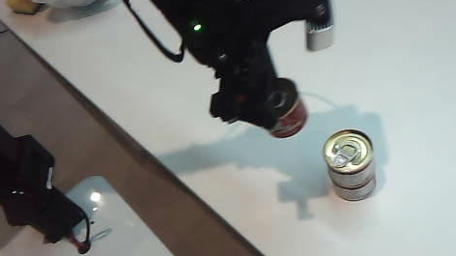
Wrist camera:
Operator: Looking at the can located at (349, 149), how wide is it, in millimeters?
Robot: Around 50 mm
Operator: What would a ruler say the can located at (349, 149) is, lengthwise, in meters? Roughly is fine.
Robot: Around 0.08 m
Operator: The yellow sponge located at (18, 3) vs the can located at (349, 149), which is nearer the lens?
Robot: The can
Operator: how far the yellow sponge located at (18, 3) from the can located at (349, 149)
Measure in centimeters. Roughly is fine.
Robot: Around 83 cm
